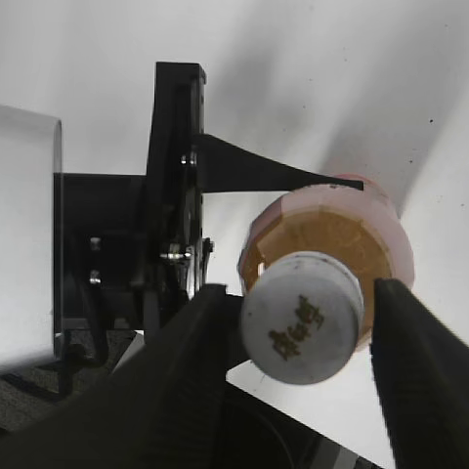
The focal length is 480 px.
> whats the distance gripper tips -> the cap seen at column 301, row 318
about 0.4 cm
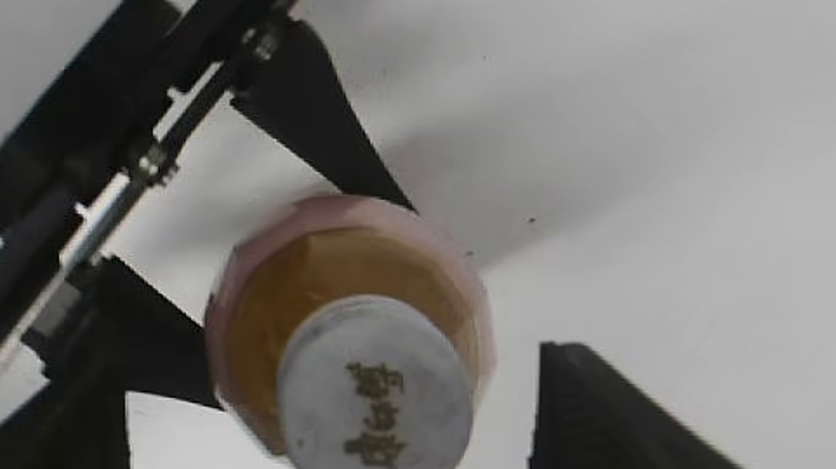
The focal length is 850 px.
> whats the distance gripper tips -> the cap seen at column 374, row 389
about 1.0 cm
